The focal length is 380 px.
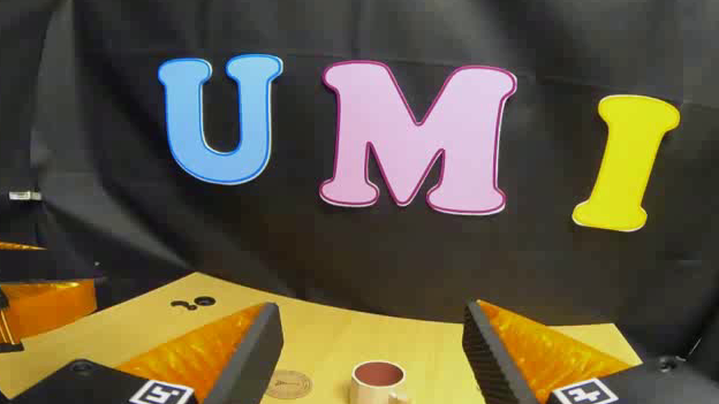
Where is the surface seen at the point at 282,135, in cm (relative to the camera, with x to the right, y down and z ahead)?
(-15.7, -15.1, 73.2)

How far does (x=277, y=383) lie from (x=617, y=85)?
87.6cm

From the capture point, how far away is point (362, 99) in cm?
66.8

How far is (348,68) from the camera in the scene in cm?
65.3

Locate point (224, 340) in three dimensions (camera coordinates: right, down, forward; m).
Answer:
(-0.049, 0.059, 0.121)

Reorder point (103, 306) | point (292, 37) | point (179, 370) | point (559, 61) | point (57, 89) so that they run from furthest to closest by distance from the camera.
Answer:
point (103, 306), point (57, 89), point (292, 37), point (559, 61), point (179, 370)

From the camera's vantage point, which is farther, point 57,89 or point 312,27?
point 57,89

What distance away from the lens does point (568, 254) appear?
68.4cm

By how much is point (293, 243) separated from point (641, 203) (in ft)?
2.52

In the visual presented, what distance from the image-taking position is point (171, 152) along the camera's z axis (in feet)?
2.64

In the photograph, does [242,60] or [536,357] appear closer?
[536,357]

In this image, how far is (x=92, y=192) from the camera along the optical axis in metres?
0.87

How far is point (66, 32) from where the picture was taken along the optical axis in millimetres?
717

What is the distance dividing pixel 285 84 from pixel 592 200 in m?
0.68

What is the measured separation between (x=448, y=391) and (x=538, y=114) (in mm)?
591

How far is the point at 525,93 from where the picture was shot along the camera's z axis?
0.61 metres

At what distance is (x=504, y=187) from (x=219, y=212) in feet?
2.11

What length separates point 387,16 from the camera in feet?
1.99

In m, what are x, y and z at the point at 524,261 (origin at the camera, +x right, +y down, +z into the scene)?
(0.340, 0.154, 0.713)

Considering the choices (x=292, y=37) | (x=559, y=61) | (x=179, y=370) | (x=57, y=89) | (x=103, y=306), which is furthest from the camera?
(x=103, y=306)

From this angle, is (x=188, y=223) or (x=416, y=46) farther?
(x=188, y=223)

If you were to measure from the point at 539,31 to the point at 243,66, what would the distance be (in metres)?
0.60

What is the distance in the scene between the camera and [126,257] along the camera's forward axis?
93.6 centimetres
